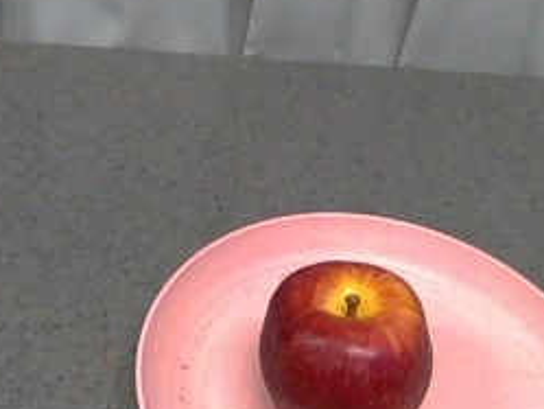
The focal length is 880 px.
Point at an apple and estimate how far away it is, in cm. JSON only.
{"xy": [344, 335], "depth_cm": 36.3}
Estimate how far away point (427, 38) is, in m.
0.70
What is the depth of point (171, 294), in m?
0.45
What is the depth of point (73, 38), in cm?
72.5
